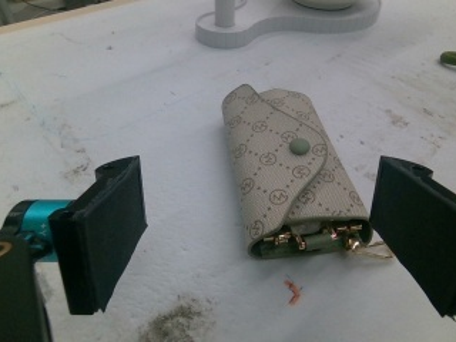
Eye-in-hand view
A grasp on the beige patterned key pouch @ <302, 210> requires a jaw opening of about 5 cm.
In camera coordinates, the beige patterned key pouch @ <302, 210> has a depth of 14 cm.
